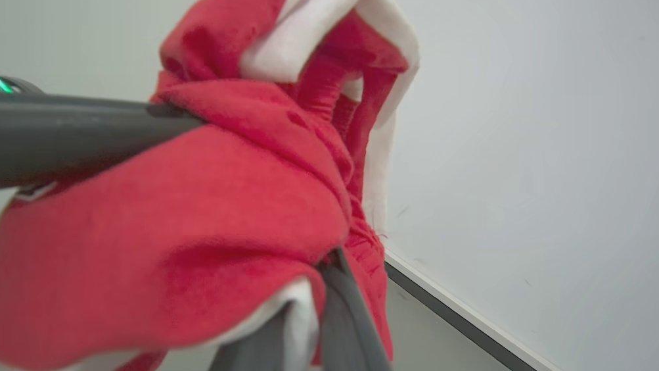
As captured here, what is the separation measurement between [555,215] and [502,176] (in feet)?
0.35

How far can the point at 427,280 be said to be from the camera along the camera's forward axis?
778mm

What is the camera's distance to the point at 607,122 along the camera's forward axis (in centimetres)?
48.2

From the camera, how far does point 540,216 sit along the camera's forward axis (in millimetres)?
577

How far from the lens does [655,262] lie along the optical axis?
0.47 m

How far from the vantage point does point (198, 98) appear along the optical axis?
0.265ft

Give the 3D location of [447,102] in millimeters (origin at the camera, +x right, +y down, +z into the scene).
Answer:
(230, -162, 655)

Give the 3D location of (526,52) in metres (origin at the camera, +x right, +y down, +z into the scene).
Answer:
(0.315, -0.212, 0.538)

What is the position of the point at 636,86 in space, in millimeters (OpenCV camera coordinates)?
(417, -135, 451)

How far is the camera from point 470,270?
700mm

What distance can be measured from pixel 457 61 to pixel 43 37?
70.3cm

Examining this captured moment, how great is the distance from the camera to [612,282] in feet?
1.70

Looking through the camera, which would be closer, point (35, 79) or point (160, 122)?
point (160, 122)

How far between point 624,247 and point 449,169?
30.4 cm

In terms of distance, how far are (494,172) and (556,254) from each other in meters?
0.18

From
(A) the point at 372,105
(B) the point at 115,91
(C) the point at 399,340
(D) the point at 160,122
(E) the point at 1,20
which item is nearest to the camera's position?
(D) the point at 160,122

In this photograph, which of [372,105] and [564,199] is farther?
[564,199]

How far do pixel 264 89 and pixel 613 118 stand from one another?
0.58 metres

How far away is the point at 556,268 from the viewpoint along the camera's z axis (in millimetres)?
576

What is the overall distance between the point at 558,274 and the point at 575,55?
14.22 inches

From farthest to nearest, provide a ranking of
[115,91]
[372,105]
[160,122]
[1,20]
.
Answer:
1. [115,91]
2. [1,20]
3. [372,105]
4. [160,122]

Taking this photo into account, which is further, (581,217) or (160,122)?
(581,217)

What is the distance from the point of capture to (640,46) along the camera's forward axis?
1.436ft
